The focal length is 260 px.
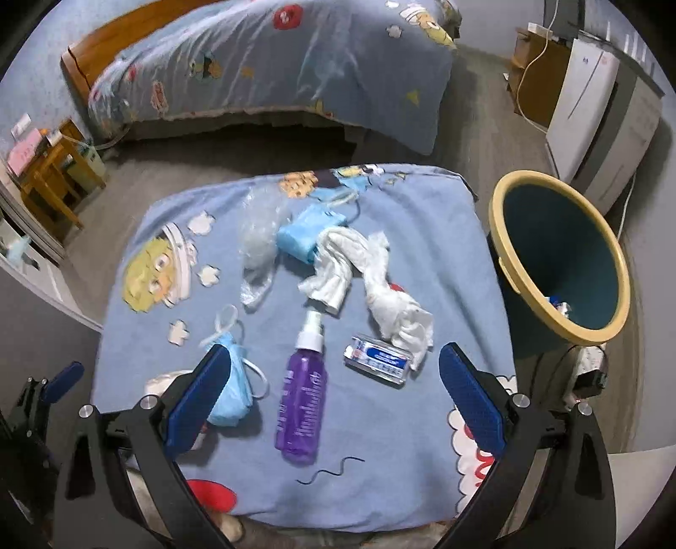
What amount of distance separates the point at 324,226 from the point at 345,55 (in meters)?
0.390

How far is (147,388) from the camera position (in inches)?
8.17

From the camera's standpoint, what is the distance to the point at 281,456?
0.187 metres

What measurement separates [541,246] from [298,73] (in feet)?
1.995

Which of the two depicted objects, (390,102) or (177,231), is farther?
(390,102)

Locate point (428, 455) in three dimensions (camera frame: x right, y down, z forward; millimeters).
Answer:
(79, 150, 170)

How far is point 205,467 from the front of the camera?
0.181m

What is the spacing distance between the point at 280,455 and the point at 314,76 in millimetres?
630

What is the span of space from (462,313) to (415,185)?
173 millimetres

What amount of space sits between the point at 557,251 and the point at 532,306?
25.6 centimetres

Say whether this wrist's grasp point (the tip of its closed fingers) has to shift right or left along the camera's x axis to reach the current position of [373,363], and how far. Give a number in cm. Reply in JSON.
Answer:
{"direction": "right", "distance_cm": 3.2}

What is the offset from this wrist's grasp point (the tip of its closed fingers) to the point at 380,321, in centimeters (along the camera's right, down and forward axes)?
(3.9, 0.2, 9.0)

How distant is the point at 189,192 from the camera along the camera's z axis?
1.190 feet

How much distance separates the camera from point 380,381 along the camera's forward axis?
0.700 ft

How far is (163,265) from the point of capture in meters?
0.305

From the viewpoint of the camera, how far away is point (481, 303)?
0.227 meters

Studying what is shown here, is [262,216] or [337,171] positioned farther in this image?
[337,171]

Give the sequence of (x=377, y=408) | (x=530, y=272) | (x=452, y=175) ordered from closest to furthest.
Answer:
(x=377, y=408) → (x=452, y=175) → (x=530, y=272)

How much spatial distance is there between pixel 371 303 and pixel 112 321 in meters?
0.358

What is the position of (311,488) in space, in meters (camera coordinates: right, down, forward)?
(-0.020, 0.183, 0.169)

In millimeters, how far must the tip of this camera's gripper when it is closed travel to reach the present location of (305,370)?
86

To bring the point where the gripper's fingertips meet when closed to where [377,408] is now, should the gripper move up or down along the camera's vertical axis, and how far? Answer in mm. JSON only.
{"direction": "down", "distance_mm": 77}

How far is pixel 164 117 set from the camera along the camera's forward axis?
71.1 centimetres

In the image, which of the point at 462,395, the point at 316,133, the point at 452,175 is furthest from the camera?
the point at 316,133

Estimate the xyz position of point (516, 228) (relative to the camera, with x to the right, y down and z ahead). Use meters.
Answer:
(0.312, -0.082, 0.360)

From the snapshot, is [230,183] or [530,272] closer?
[230,183]

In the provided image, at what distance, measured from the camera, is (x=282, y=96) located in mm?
497
